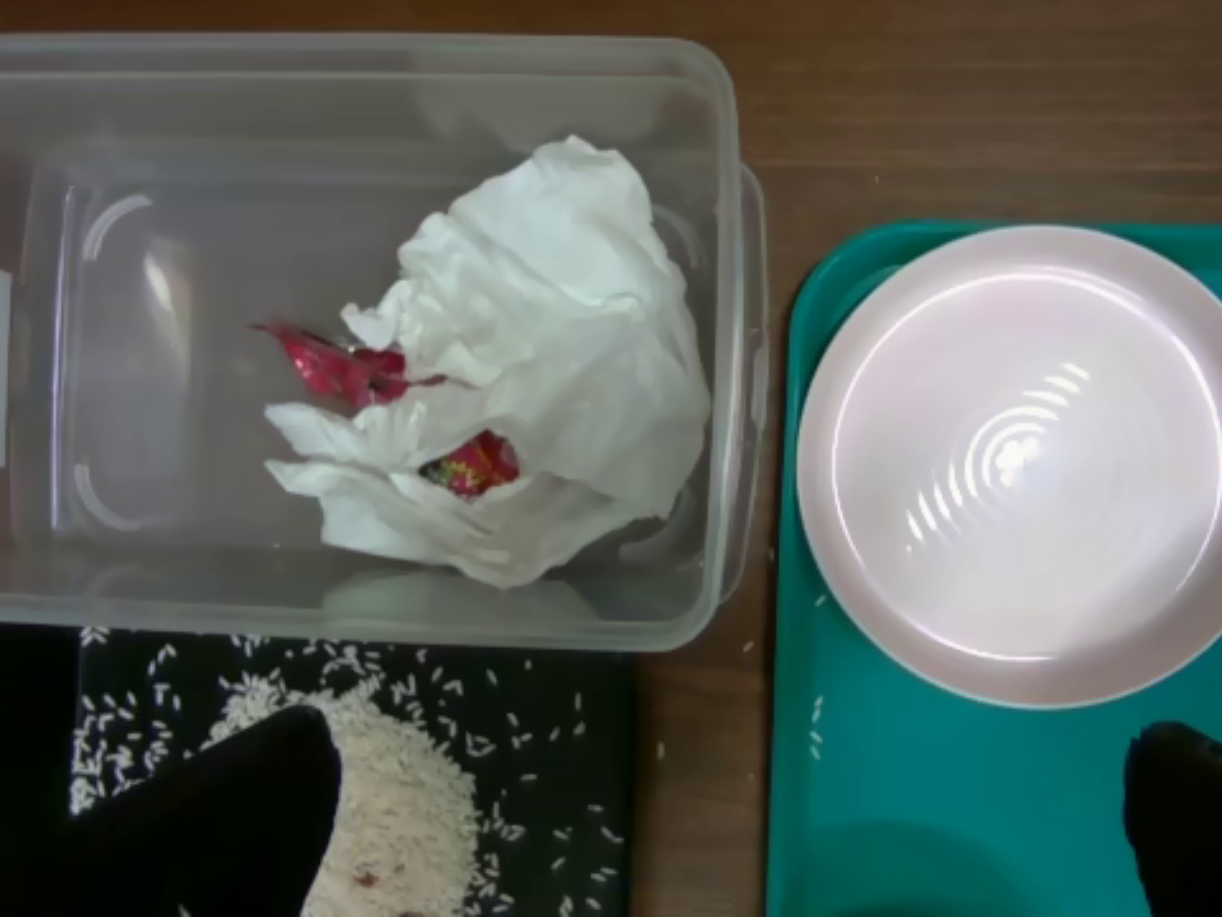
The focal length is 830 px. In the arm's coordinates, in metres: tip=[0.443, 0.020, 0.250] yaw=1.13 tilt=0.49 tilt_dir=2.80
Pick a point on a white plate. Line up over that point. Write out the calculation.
White plate: pixel (1042, 449)
Spot straight below the gripper: (764, 563)
Gap right in the picture ≈ 0.112 m
Gap up in the picture ≈ 0.047 m
Picture right, in the arm's axes = (cos(yaw), sin(yaw)) = (cos(1.13), sin(1.13)) = (0.427, 0.904)
Picture up, in the arm's axes = (-sin(yaw), cos(yaw)) = (-0.904, 0.427)
Move = gap right · picture right + gap up · picture up = 0.112 · (0.427, 0.904) + 0.047 · (-0.904, 0.427) = (0.005, 0.121) m
Target = tip + move = (0.443, 0.020) + (0.005, 0.121) = (0.448, 0.141) m
Length of the move = √(0.005² + 0.121²) = 0.121 m
Lined up already (within 0.02 m)? 0.121 ≥ 0.02, so no
